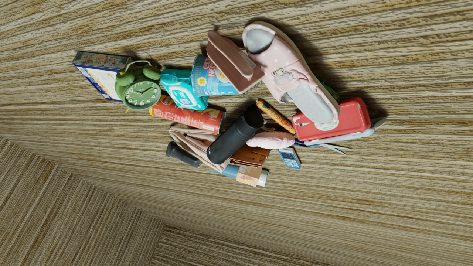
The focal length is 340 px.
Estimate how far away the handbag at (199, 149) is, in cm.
118.4
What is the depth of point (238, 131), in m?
0.929
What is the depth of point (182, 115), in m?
0.954
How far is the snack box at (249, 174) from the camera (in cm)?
119.8
